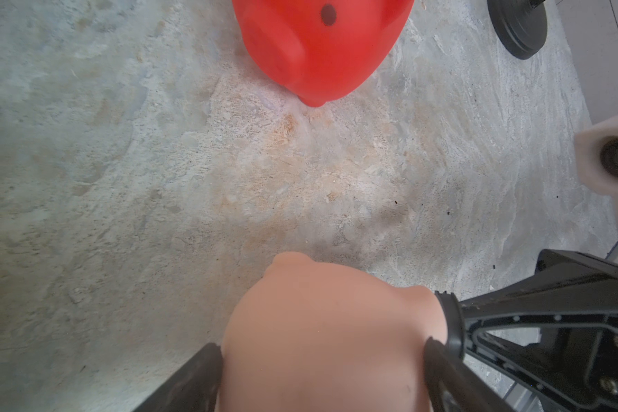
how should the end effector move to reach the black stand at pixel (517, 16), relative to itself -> Right: 10.2 in / up: 6.7 in / forward: 12.8 in
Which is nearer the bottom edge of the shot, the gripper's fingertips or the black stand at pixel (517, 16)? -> The gripper's fingertips
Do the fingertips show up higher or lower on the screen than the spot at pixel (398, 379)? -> Higher
